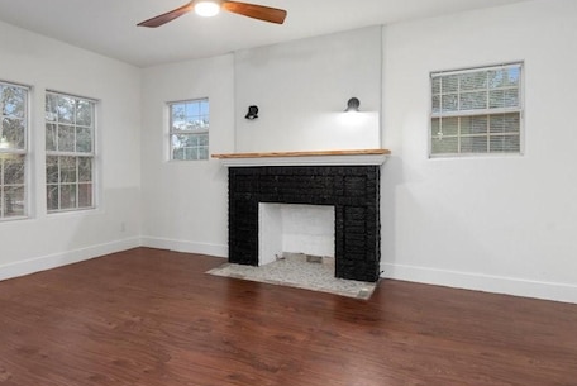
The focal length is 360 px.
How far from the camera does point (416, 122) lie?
12.6ft

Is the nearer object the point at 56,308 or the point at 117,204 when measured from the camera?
the point at 56,308

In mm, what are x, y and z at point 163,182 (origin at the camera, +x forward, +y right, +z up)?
(5151, -1855, 156)

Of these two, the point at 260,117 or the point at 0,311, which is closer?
the point at 0,311

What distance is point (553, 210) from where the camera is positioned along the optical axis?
3.48 meters

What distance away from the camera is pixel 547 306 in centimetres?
333

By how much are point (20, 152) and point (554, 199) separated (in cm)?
537

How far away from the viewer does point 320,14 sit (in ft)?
11.6

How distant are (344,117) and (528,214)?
1.93 meters

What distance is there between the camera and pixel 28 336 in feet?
7.79

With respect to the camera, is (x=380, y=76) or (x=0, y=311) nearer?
(x=0, y=311)

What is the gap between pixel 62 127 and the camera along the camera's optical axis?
421 cm

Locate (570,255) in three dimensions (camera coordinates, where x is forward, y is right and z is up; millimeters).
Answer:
(3457, 2407, -517)

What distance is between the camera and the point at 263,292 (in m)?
3.45

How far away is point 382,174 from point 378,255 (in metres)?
0.86

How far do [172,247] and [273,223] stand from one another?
5.42 ft

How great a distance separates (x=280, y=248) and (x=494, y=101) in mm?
2786

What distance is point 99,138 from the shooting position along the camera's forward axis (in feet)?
15.3

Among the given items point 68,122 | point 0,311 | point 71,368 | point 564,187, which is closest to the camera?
point 71,368

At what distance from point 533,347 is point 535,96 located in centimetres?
215

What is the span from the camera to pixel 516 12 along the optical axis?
345 cm

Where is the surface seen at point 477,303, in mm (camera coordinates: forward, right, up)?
(3364, 1592, -926)

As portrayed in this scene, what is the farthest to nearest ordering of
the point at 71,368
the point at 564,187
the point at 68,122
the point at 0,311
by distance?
1. the point at 68,122
2. the point at 564,187
3. the point at 0,311
4. the point at 71,368
